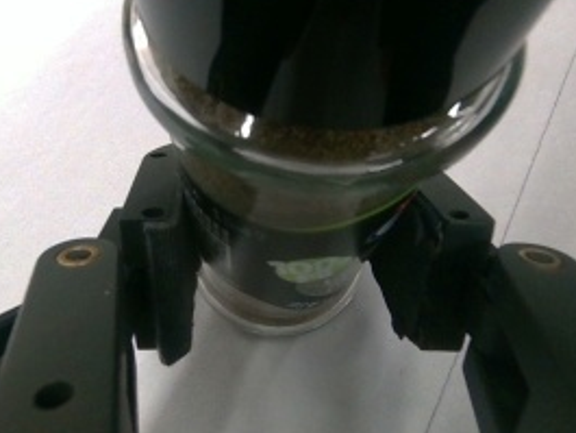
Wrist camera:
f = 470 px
depth of pixel [35, 162] = 12.8 centimetres
Distance (pixel [161, 46], pixel [35, 162]) = 10.9 centimetres
nearer item, pixel [161, 46] vs pixel [553, 51] = Pixel [161, 46]
real distance pixel [216, 425] to pixel [507, 236] = 8.8 centimetres
pixel [216, 425]-pixel [507, 236] closer to camera = Pixel [216, 425]
